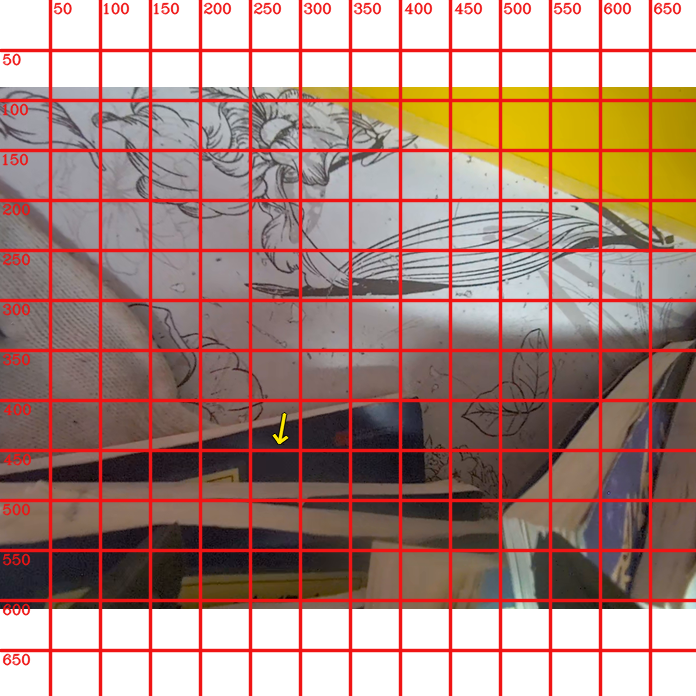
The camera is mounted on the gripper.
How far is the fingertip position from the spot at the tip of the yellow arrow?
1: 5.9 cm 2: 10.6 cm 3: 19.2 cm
1: 5.9 cm
